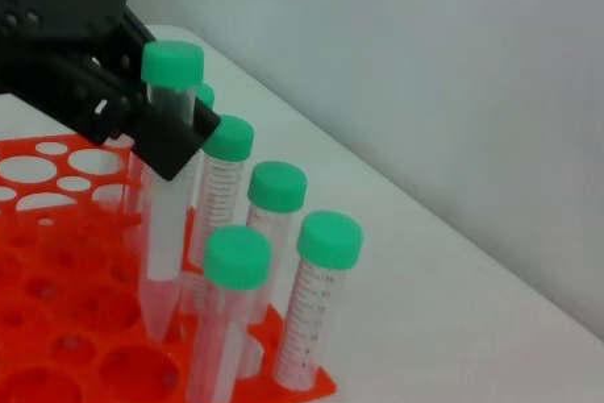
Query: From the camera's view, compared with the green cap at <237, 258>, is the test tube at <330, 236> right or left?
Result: right
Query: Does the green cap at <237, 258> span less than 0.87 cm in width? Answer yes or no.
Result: no
